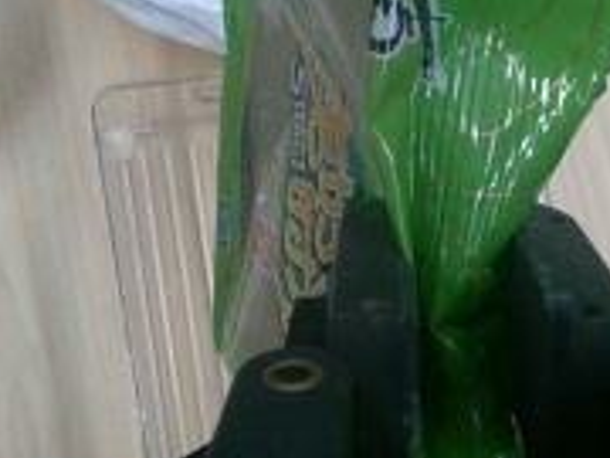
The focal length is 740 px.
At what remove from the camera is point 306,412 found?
64 mm

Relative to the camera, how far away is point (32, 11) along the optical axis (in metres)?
0.318

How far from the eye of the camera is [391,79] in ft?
0.272

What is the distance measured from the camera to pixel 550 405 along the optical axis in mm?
70

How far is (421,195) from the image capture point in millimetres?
87

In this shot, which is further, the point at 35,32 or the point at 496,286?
the point at 35,32

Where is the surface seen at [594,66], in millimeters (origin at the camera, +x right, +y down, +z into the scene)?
(31, -17, 76)

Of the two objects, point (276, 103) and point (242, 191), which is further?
point (242, 191)

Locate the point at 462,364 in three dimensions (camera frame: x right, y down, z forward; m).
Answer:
(0.019, 0.016, 0.085)

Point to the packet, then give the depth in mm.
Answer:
(435,25), 80 mm

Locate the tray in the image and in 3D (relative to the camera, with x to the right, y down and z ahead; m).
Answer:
(154, 249), at (-0.062, 0.008, 0.322)

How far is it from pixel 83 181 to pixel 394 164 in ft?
0.832

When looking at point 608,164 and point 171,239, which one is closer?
point 171,239

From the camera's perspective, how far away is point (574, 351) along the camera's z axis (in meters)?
0.068

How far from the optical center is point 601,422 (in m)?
0.071

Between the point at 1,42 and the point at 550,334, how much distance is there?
0.983 ft

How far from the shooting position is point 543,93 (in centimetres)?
7.8

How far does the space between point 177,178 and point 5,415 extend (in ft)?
0.386

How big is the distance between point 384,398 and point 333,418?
0.46 inches
